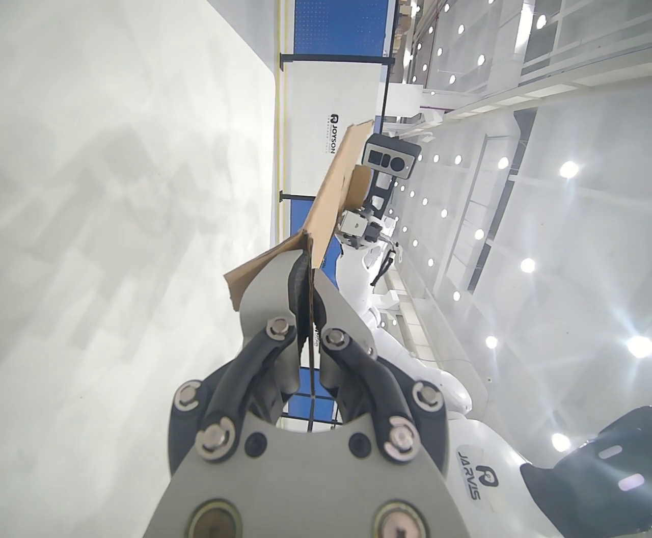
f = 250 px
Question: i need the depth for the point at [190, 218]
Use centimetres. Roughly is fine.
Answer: 31 centimetres.

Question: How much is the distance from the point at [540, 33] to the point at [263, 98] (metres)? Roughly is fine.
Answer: 5.27 metres.

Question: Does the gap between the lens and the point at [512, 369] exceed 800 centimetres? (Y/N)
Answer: N.

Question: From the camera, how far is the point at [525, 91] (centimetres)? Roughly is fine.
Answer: 320 centimetres.

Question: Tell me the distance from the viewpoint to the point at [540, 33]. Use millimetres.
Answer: 3031 millimetres.

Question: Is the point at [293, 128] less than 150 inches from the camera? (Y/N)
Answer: Y.

